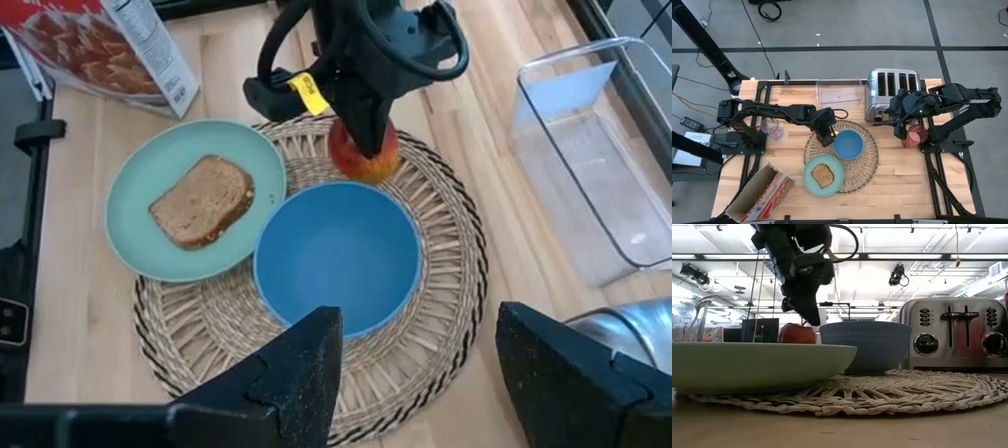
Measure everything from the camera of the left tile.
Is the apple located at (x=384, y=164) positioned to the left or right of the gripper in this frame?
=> Left.
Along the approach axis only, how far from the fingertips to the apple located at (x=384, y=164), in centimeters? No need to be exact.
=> 34 centimeters.
